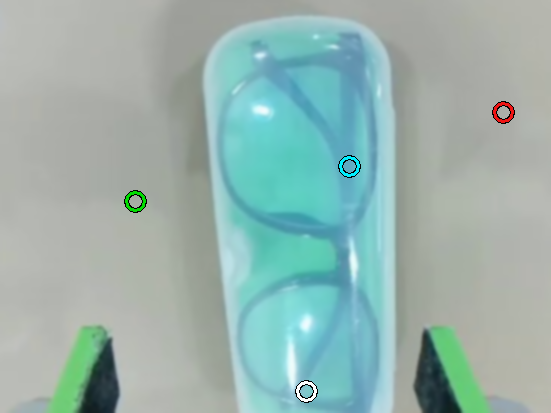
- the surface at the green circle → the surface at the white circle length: 10 centimeters.
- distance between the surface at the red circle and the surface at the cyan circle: 7 centimeters.
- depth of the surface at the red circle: 19 centimeters.
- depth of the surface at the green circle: 20 centimeters.
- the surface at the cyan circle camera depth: 17 centimeters.
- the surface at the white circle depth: 19 centimeters.
